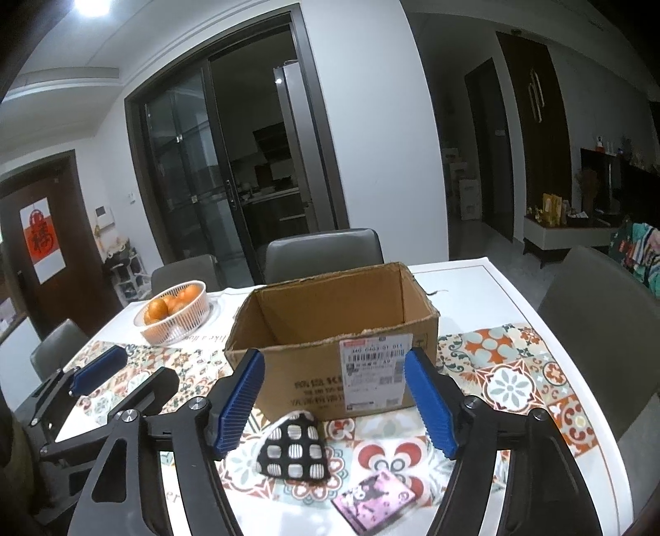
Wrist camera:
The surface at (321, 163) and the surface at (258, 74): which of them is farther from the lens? surface at (258, 74)
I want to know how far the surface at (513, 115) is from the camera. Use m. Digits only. 1.54
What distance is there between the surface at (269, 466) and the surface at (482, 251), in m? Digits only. 2.63
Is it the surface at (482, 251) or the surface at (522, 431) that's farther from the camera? surface at (482, 251)
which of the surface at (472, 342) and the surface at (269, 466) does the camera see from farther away surface at (472, 342)
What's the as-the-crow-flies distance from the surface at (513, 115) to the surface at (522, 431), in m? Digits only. 2.75
